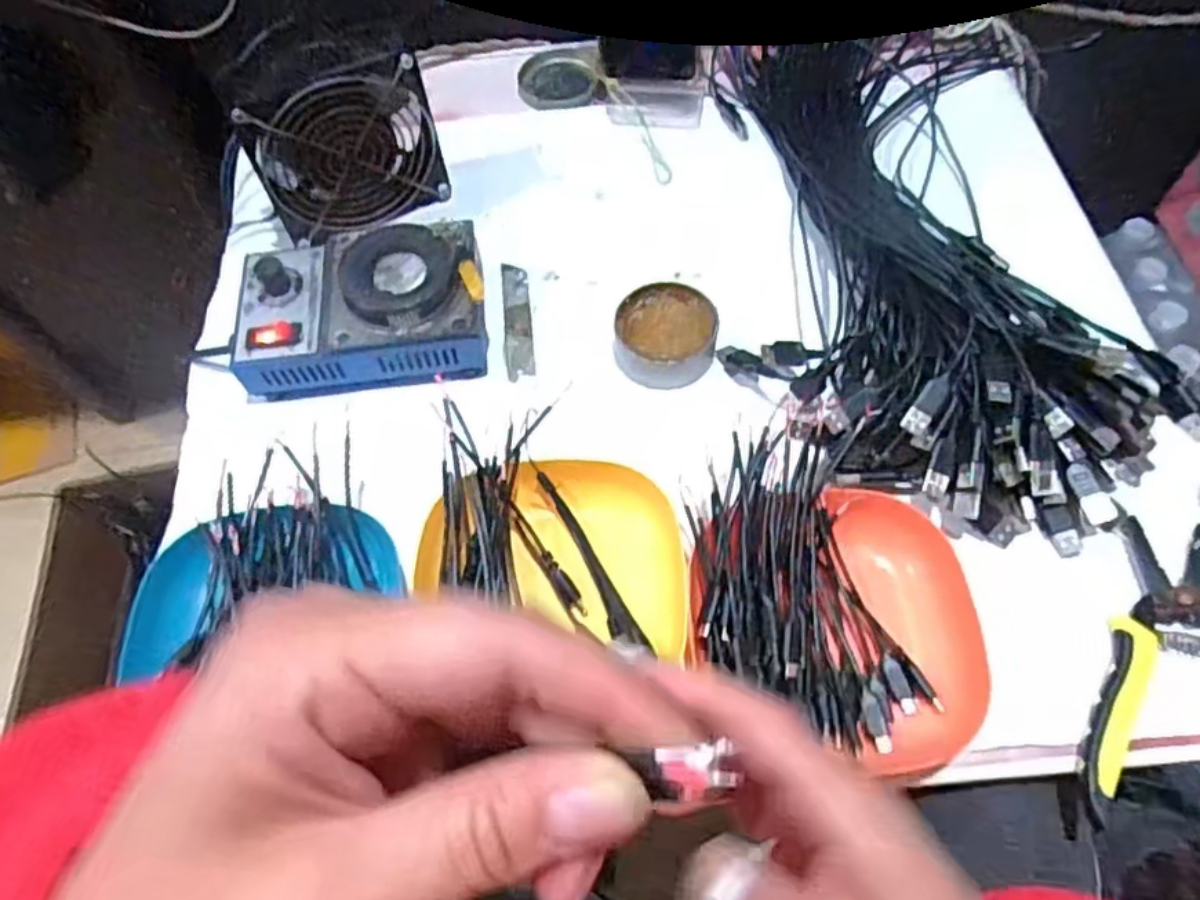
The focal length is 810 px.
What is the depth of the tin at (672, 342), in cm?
50.9
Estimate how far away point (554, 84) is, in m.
0.646
